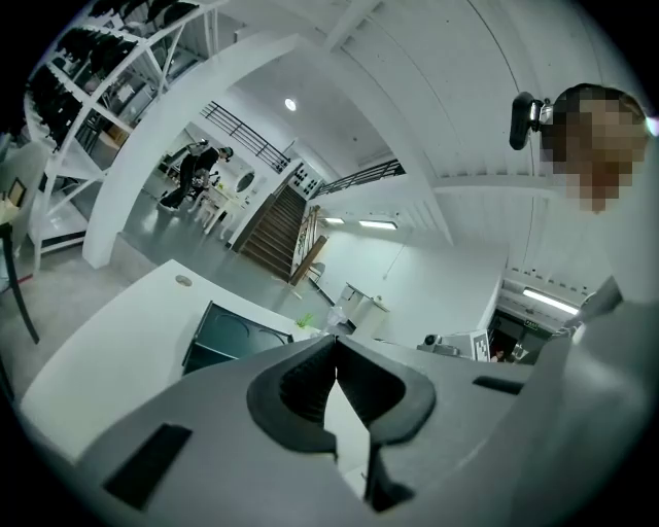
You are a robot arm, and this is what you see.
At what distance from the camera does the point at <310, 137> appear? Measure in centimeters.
It's 569.6 centimeters away.

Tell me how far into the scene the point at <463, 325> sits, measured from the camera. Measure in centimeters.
That's 166.9 centimeters.

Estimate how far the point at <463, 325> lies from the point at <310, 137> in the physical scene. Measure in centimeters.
About 796.8 centimeters apart.

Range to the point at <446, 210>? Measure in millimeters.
1994 millimeters from the camera.

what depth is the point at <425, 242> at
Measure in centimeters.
281.4 centimeters or so.

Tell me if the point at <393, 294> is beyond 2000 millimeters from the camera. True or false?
true

